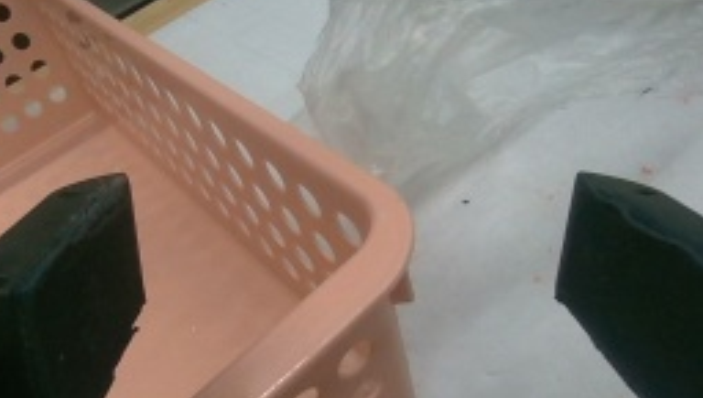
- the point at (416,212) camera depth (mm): 227
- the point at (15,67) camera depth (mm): 300
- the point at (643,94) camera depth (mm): 243
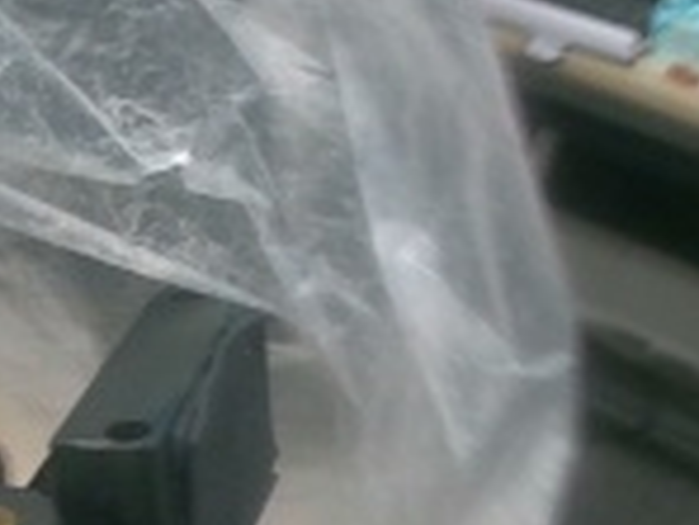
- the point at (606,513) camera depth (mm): 1600
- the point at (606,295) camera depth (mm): 1663
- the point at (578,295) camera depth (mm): 1719
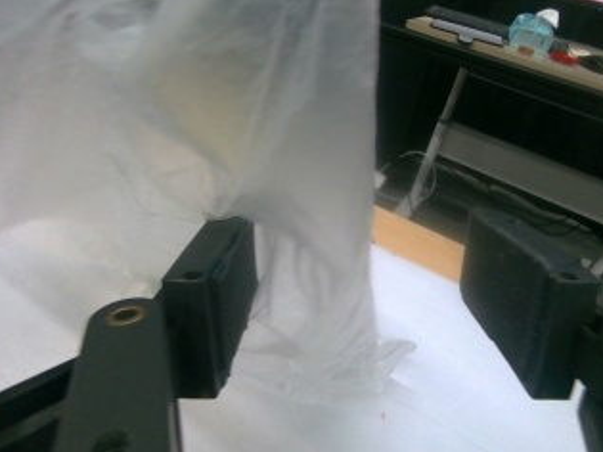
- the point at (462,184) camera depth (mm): 1921
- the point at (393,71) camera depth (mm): 1659
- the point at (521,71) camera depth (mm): 920
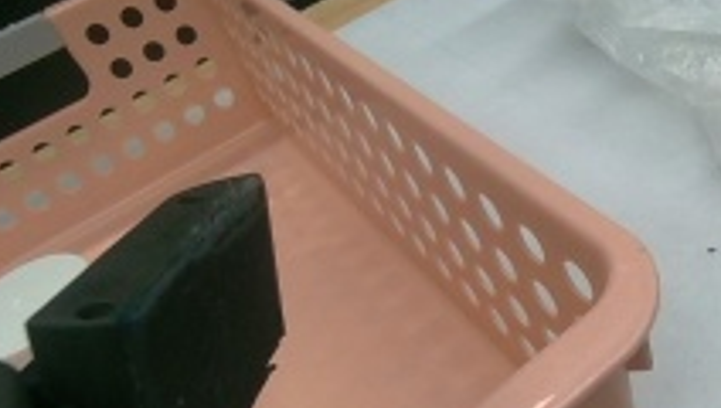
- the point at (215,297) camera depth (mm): 93
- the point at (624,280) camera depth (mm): 112
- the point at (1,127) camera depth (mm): 1850
